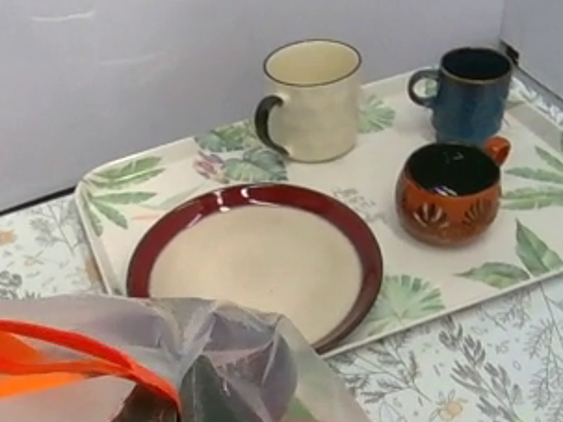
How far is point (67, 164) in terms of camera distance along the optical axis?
30.29 inches

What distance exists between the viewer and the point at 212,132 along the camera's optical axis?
75.0 cm

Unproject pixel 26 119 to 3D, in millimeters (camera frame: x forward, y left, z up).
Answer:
(720, 256, 92)

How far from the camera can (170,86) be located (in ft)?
2.52

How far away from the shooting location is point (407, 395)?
1.711 ft

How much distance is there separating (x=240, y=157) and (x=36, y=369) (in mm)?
578

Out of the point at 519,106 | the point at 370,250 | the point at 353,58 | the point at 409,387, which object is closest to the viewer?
the point at 409,387

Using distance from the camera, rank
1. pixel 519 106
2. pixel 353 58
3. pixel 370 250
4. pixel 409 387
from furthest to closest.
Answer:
pixel 519 106, pixel 353 58, pixel 370 250, pixel 409 387

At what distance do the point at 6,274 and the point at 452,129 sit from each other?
0.43 m

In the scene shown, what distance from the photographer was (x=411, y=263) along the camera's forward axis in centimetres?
61.0

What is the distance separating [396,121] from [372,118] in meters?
0.03

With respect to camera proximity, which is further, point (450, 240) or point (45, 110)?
point (45, 110)

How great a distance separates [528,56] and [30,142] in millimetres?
550

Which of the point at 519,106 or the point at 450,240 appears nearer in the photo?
the point at 450,240

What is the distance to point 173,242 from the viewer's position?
0.63m

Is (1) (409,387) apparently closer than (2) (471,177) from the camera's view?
Yes

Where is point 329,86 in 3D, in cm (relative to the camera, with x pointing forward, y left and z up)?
(66.2, -4.0, 10.8)

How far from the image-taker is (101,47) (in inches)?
27.96

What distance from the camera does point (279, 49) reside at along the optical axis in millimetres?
718

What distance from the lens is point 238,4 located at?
74.4 cm

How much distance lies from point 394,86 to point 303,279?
309mm

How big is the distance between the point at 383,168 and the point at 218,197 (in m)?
0.16

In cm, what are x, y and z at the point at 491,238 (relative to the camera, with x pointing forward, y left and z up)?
(63.1, -17.2, -2.4)
